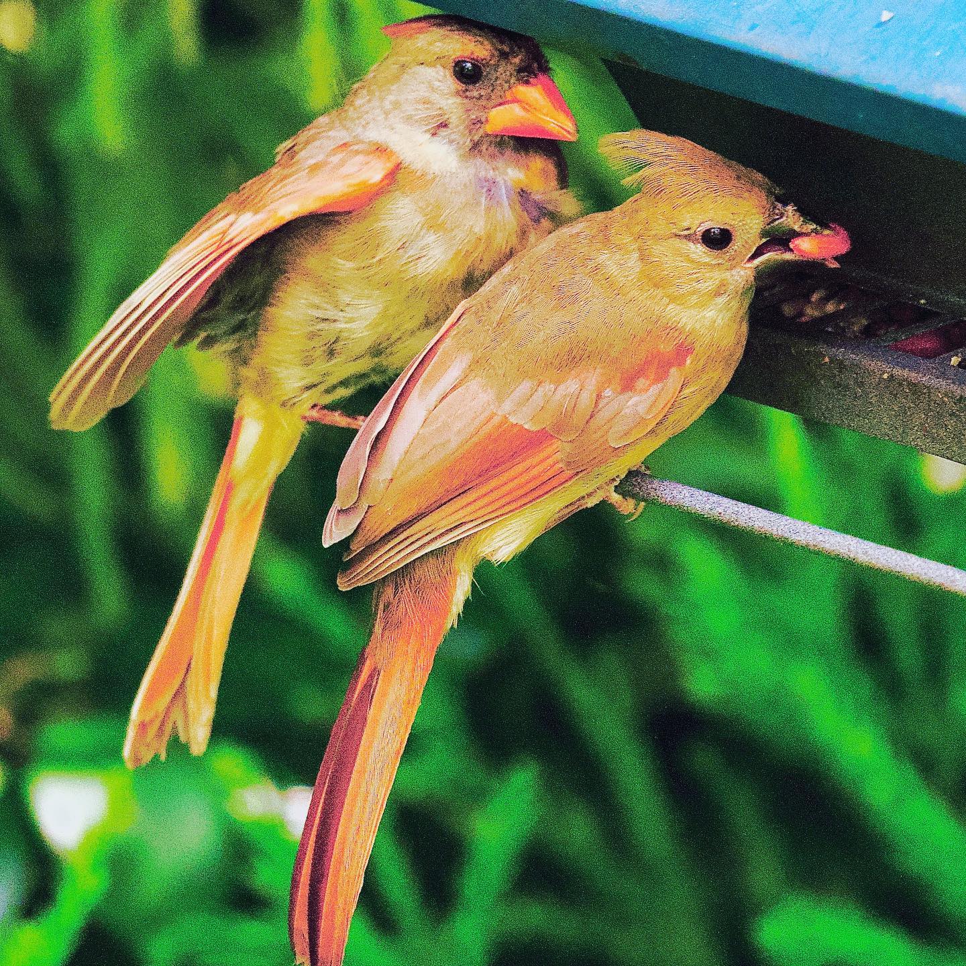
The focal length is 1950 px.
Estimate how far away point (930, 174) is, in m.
0.44
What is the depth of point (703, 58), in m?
0.40
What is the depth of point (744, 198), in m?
0.45
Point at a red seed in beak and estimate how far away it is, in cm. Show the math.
Position in the image: (821, 245)
Endpoints: (790, 248), (851, 241)
Apparent size = √((851 − 790)² + (248 − 241)²) = 61 px
Actual size ≈ 1.4 cm
Distance = focal length × actual size ÷ apparent size = 1950 × 1.4 ÷ 61 = 44.8 cm
